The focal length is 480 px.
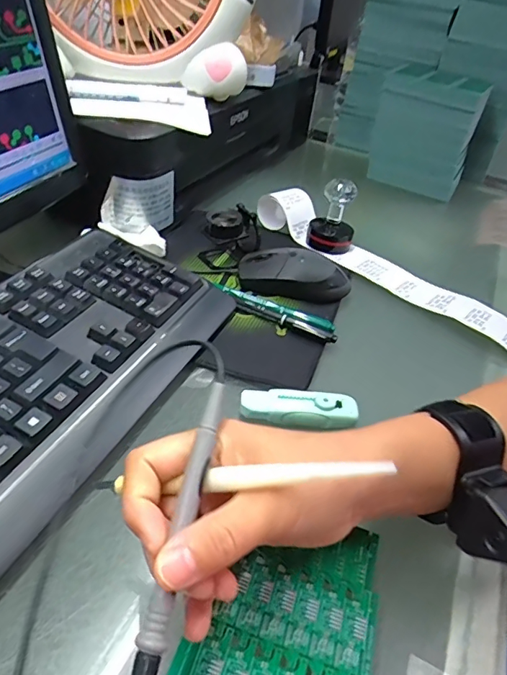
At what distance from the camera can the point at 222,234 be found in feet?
1.585

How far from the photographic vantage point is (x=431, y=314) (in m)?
0.483

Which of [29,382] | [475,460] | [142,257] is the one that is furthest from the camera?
[142,257]

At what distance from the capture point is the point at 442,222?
0.678 meters

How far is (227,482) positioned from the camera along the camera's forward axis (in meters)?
0.216

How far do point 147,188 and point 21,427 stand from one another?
0.951 ft

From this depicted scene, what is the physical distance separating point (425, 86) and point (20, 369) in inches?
25.70

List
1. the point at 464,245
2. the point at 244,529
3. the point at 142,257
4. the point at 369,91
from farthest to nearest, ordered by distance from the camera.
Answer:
the point at 369,91, the point at 464,245, the point at 142,257, the point at 244,529

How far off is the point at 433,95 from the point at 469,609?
0.634 metres

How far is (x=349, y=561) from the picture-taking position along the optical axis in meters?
0.280

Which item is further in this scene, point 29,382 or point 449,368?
point 449,368

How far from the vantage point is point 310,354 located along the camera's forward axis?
421 millimetres

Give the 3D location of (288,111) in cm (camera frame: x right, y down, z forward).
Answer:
(5.3, -34.0, 71.9)

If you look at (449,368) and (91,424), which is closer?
(91,424)

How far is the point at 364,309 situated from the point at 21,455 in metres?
0.345

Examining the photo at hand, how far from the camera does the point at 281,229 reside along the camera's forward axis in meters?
0.579

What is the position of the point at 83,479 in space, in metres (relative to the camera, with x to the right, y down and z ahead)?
(-0.104, 0.087, 0.292)

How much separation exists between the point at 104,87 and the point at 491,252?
1.693 feet

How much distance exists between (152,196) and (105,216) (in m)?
0.054

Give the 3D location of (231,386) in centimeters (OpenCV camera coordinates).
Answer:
(-1.8, 3.9, 38.8)

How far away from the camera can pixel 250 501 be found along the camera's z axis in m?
0.207

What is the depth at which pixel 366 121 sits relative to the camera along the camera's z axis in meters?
0.778
